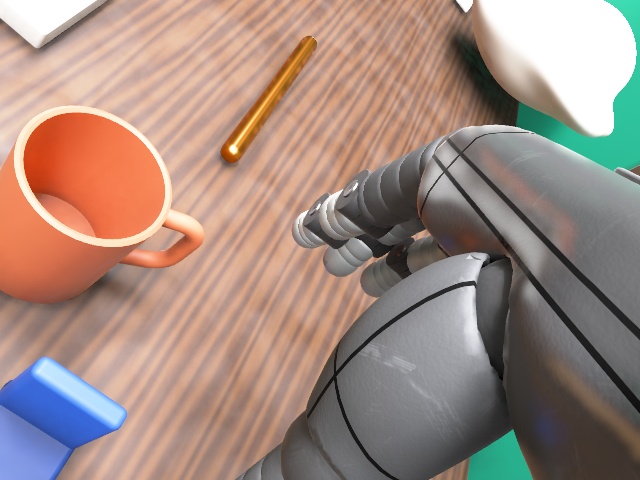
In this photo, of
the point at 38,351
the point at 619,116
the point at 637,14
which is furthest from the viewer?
the point at 619,116

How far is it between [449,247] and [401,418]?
0.032 m

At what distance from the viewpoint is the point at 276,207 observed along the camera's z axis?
51.2 centimetres

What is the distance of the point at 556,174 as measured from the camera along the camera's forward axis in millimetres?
84

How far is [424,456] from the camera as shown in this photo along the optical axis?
8.1 centimetres

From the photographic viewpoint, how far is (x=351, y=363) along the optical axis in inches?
3.31

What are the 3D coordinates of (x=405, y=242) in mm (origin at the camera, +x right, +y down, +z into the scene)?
(27, 1, 185)

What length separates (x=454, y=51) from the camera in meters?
0.899

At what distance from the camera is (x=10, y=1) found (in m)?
0.397

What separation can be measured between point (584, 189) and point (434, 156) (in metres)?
0.040

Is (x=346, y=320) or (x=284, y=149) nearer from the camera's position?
(x=346, y=320)

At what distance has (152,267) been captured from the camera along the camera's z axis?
37.7 cm

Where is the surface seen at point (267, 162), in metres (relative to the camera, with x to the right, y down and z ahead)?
(-0.047, -0.069, 0.527)

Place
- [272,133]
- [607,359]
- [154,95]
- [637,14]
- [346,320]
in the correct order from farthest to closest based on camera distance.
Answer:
[637,14], [272,133], [346,320], [154,95], [607,359]

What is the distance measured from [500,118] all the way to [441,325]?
896 millimetres

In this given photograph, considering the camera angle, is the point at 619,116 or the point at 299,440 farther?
the point at 619,116

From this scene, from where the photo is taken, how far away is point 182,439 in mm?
373

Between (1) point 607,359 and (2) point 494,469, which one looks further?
(2) point 494,469

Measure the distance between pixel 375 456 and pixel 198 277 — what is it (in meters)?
0.360

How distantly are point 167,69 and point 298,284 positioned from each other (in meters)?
0.210

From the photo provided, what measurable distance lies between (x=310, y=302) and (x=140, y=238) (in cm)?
21.7

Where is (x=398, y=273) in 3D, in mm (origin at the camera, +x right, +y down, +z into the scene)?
(24, 10, 182)

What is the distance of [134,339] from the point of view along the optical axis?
0.379 metres
